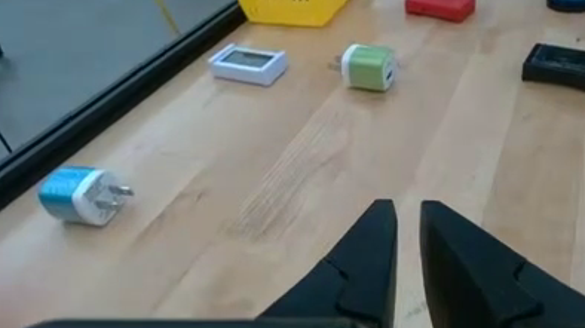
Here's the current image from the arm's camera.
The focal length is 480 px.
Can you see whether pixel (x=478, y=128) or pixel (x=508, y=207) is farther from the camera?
pixel (x=478, y=128)
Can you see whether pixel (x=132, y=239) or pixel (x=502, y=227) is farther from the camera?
pixel (x=132, y=239)
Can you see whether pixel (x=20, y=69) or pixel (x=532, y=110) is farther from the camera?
pixel (x=20, y=69)
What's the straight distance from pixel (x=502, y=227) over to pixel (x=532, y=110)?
about 0.112 metres
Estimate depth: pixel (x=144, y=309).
about 0.261 metres
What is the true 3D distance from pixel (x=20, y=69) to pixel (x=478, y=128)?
about 2.843 metres
